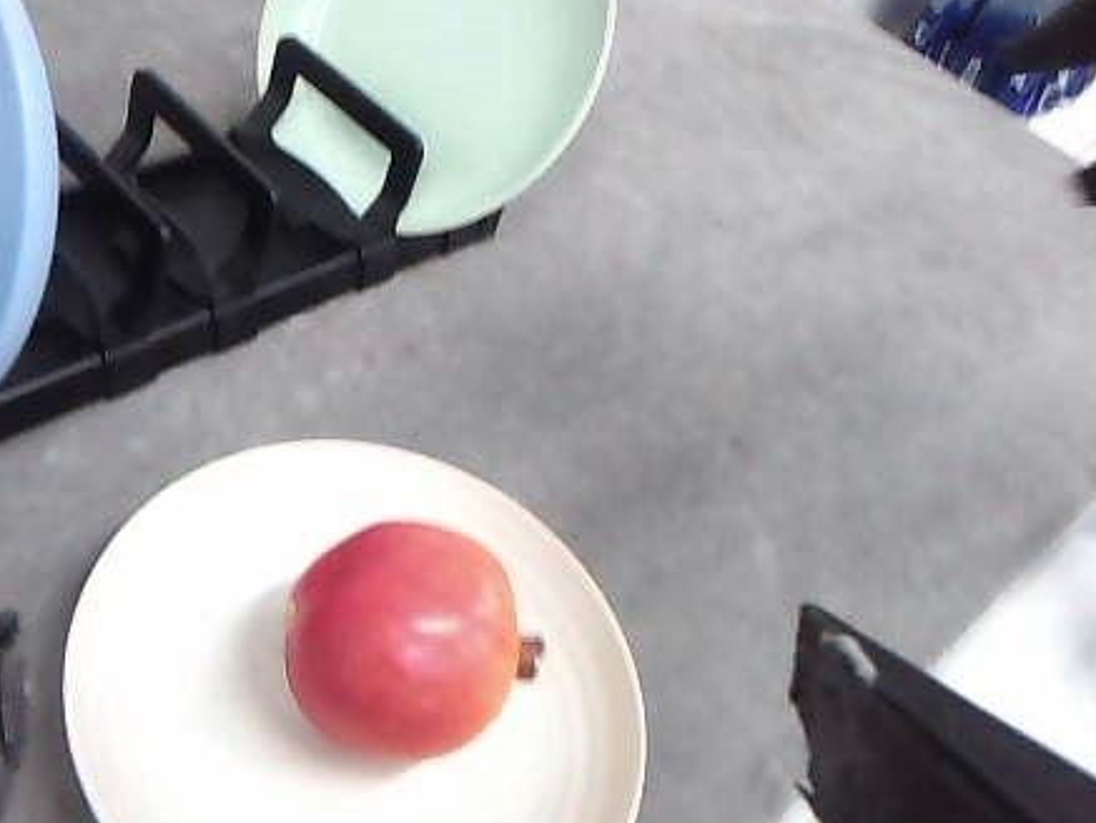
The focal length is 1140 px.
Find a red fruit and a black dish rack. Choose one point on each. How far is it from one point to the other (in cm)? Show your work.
Red fruit: at (407, 648), depth: about 35.8 cm
Black dish rack: at (189, 252), depth: about 52.3 cm
Difference in the image plane: about 17.4 cm
Depth difference = 52.3 - 35.8 = 16.5 cm
Straight-line distance = sqrt(difference in the image plane^2 + depth difference^2) = sqrt(17.4^2 + 16.5^2) = 24.0 cm
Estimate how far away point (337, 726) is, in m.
0.37
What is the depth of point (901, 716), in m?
0.10
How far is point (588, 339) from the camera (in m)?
0.60
